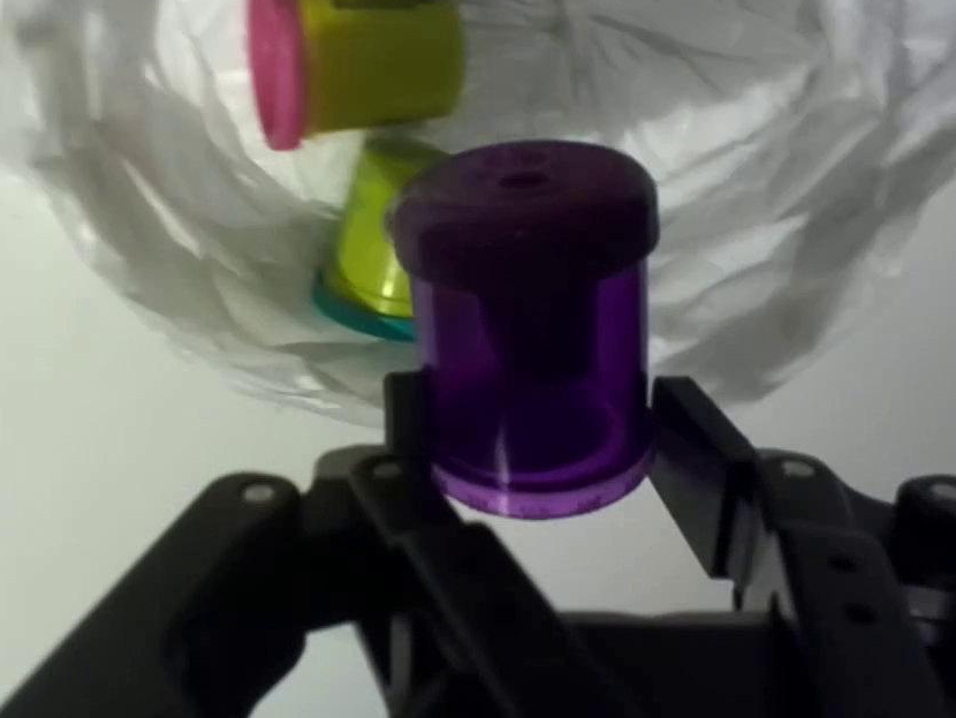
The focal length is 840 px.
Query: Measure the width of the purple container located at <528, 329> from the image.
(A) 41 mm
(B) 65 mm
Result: (A) 41 mm
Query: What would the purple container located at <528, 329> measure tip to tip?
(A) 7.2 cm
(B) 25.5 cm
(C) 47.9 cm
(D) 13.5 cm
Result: (A) 7.2 cm
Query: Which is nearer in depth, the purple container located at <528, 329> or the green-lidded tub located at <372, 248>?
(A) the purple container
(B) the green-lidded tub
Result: (A) the purple container
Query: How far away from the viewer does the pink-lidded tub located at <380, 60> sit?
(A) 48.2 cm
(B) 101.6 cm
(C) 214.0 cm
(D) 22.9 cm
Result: (D) 22.9 cm
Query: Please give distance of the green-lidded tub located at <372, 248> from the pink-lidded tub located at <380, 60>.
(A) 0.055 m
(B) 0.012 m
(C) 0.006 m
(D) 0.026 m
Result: (A) 0.055 m
